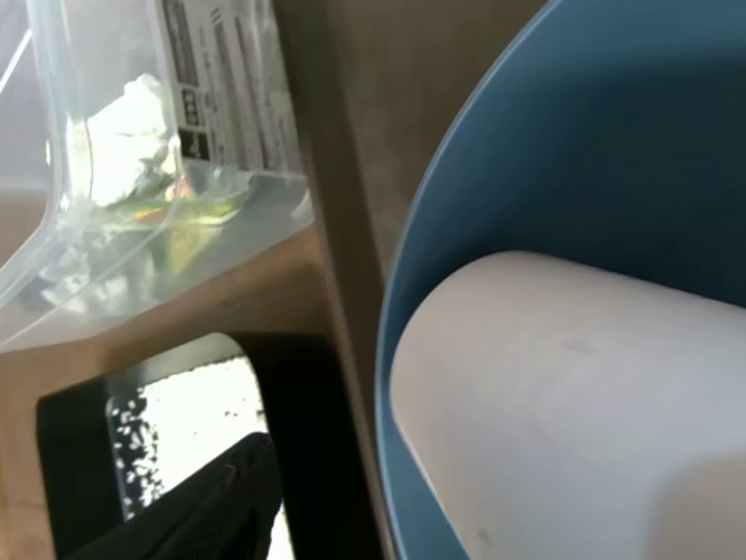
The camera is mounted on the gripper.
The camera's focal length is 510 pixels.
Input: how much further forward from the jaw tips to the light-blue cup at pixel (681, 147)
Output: About 4.9 centimeters.
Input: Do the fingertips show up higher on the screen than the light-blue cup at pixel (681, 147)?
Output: Nope.
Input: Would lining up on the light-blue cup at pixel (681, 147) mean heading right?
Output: Yep.
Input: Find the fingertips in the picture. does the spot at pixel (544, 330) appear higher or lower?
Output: Higher.
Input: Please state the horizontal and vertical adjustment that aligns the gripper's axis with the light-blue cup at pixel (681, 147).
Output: 6.0 centimeters right / 4.8 centimeters up.
